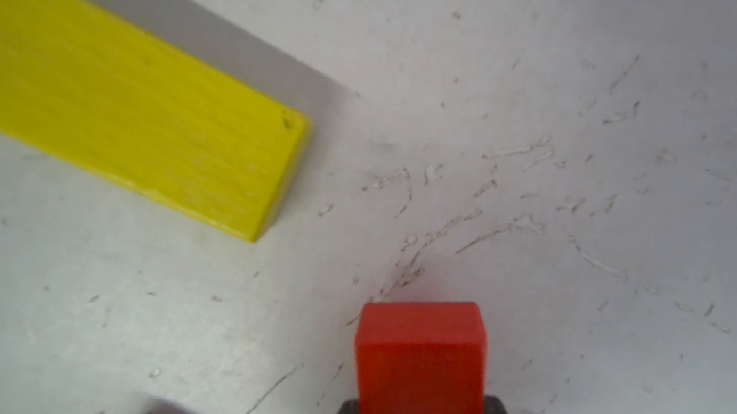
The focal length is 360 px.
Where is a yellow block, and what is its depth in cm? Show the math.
Location: (24, 57)
Edges: (45, 150), (116, 17)
Span in the image = sqrt((116 - 45)**2 + (150 - 17)**2) = 151 px
Actual span ~ 2.7 cm
Distance from the camera = focal length * actual span / span in the image = 360 * 2.7 / 151 = 6.4 cm
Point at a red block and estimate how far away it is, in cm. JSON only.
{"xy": [421, 344], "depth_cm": 7.7}
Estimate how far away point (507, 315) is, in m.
0.107
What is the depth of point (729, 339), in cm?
12.3
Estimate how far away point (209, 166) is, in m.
0.074
